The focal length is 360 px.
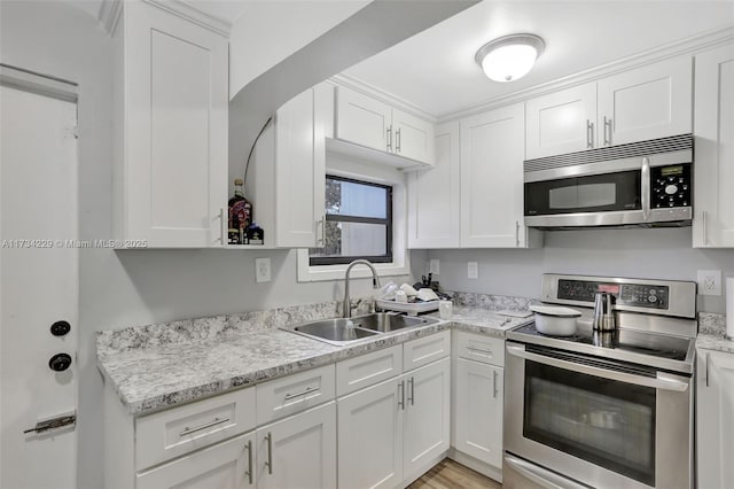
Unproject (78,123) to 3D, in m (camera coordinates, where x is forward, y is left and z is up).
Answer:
(1.50, 1.19, 0.50)

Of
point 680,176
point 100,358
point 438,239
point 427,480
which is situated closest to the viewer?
point 100,358

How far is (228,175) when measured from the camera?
6.02 feet

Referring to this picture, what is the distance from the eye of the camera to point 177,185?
1.48 m

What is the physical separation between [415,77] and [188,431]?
203cm

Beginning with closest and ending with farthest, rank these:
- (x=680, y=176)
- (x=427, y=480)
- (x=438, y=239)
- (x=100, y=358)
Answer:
1. (x=100, y=358)
2. (x=680, y=176)
3. (x=427, y=480)
4. (x=438, y=239)

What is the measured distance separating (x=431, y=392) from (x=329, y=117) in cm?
169

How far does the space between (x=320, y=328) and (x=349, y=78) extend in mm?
1489

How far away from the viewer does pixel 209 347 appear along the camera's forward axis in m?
1.64

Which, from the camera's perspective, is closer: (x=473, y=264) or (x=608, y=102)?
(x=608, y=102)

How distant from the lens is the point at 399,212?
299 cm

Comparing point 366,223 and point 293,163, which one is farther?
point 366,223

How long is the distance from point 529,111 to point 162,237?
2.18 metres

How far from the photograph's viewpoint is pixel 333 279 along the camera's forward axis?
240 centimetres

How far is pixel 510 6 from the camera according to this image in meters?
1.48

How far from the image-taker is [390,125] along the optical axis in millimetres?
2408

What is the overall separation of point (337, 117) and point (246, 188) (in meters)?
0.66

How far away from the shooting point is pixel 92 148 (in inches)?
59.9

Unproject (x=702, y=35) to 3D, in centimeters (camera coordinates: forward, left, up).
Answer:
(172, -159, 99)

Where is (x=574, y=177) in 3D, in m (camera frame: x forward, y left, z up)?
(2.09, -1.19, 0.38)

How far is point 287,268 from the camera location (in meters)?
2.16

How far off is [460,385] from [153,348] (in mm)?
1701
